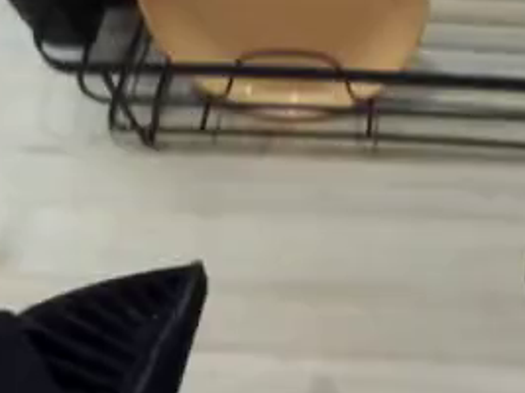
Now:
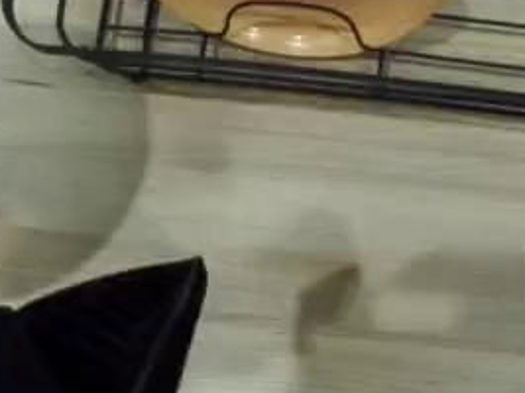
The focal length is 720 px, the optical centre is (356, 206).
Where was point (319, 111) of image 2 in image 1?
[316, 159]
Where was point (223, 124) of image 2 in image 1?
[226, 175]
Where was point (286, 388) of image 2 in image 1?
out of view
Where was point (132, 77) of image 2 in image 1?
[141, 136]
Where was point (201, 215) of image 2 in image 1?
[203, 254]
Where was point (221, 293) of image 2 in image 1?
[221, 325]
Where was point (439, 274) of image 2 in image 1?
[443, 295]
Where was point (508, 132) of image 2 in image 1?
[495, 168]
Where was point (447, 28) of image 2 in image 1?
[429, 91]
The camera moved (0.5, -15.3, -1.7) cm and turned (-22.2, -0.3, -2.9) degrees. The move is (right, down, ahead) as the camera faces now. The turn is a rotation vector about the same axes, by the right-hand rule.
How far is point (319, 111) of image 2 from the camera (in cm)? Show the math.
Same point in image 1: (316, 159)
Lens distortion: small
With the camera's turn undone = (316, 159) rotated by (22.2, 0.3, 2.9) degrees = (326, -146)
Disparity in y = -146 - 111 = -257 px
Pixels from centre = -146 - 206 = -352 px
Depth = (focal length * move down - pixels from centre * move ahead) / disparity = (720 * (-15.3) - (-352) * (-1.7)) / (-257) = (-11016 - 598.4) / (-257) = -11614.4 / (-257) = 45.2 cm
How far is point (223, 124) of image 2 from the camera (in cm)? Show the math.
Same point in image 1: (226, 175)
Lens distortion: small
With the camera's turn undone = (226, 175) rotated by (22.2, 0.3, 2.9) degrees = (226, -132)
Disparity in y = -132 - 124 = -256 px
Pixels from centre = -132 - 206 = -338 px
Depth = (focal length * move down - pixels from centre * move ahead) / disparity = (720 * (-15.3) - (-338) * (-1.7)) / (-256) = (-11016 - 574.6) / (-256) = -11590.6 / (-256) = 45.3 cm
